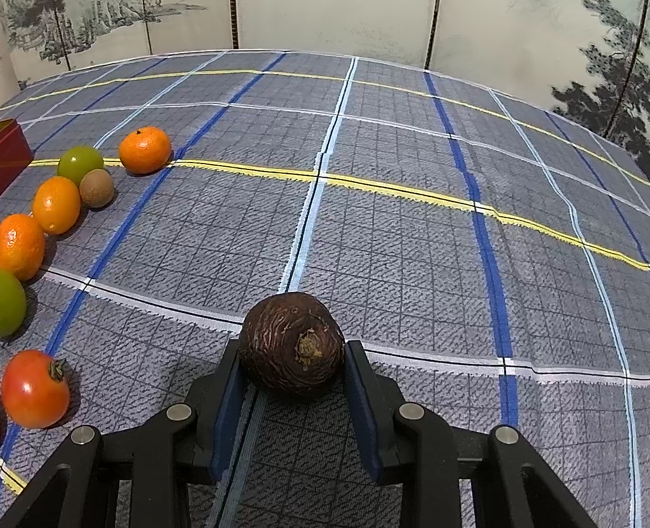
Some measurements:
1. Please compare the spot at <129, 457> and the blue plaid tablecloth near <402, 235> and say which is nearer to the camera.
spot at <129, 457>
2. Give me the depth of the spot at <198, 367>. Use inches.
4.7
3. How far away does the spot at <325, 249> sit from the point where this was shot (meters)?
0.166
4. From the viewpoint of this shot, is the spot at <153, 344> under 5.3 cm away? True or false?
false
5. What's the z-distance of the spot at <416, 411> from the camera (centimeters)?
7.8
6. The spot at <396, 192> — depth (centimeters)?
20.1
